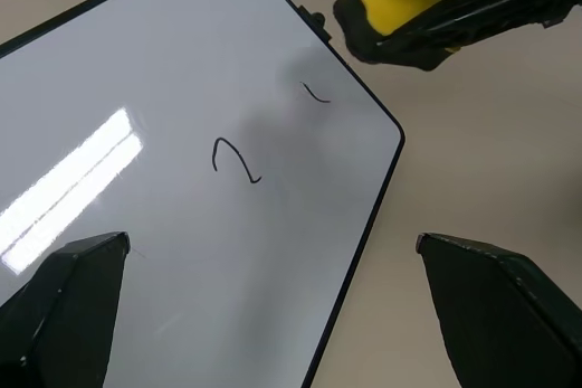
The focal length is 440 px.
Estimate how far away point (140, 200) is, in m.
0.17
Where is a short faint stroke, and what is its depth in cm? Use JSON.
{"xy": [230, 145], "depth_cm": 20.4}
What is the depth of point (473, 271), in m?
0.08
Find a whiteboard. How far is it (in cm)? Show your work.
Position in the image: (98, 129)
Edges: (10, 45), (333, 310)
Size in the image = sqrt((333 - 10)^2 + (310 - 45)^2) = 418 px
Real size: about 17.4 cm
Depth = focal length * real size / size in the image = 440 * 17.4 / 418 = 18.3 cm
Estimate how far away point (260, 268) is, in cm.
19.1
